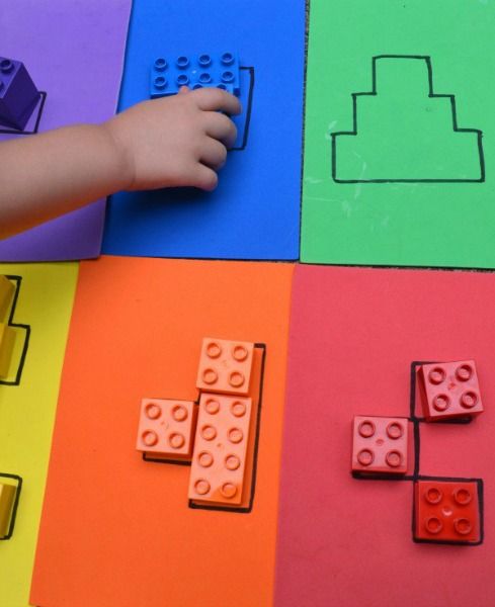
Operator: Not the length, the width: how wide is the orange lego block seen at (220, 450)?
Robot: 1.2 in
Operator: Can you tell how far the orange lego block seen at (220, 450) is from the camera?
Robot: 21.6 in
Operator: How long would the blue lego brick with studs seen at (194, 73) be if I held it up to a ruler?
Robot: 2.4 in
Operator: How long is the orange lego block seen at (220, 450), as best you can tell?
Robot: 2.6 in
